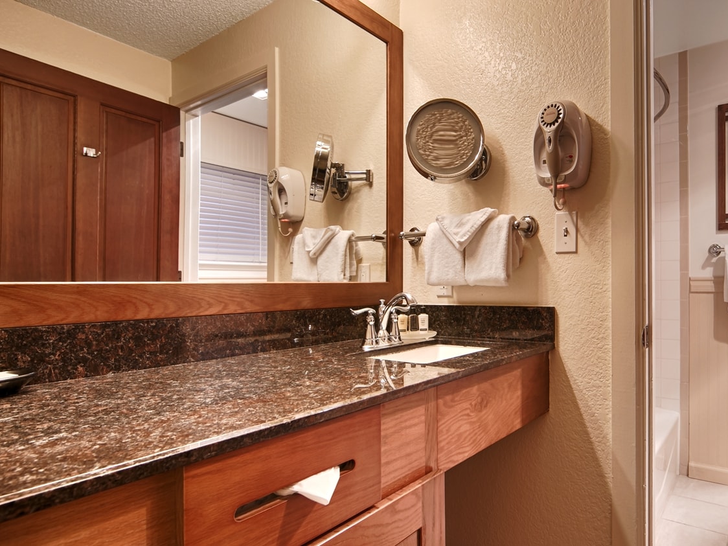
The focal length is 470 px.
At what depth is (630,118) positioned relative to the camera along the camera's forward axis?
126 cm

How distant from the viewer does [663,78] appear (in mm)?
2504

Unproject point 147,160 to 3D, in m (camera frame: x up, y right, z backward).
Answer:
(0.26, -0.50, -1.14)

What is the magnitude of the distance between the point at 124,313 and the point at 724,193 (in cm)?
280

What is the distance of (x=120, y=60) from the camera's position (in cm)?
110

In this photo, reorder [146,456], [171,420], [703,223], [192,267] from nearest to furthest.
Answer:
[146,456] → [171,420] → [192,267] → [703,223]

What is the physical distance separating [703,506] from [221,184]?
2539 millimetres

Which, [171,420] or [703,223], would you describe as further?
[703,223]

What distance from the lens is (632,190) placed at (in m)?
1.25

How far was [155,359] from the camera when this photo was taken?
1.12 metres

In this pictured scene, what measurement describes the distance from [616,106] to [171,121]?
1.20 metres

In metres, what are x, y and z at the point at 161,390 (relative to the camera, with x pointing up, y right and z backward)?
(-0.21, -0.36, -0.87)

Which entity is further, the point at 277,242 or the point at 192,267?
the point at 277,242

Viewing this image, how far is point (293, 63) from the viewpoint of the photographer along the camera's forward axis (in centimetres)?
154

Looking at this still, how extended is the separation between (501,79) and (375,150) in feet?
1.67

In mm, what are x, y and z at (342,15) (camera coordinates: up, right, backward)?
(907, -72, -1655)

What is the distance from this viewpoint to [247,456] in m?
0.63

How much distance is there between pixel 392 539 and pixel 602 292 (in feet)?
2.92

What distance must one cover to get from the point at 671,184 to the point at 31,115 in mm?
2834

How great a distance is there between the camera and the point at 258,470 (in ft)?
2.11

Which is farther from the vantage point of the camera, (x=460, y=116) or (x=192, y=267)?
(x=460, y=116)

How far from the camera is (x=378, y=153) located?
5.80ft

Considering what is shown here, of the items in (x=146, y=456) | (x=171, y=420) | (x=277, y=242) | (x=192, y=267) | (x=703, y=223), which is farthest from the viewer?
(x=703, y=223)
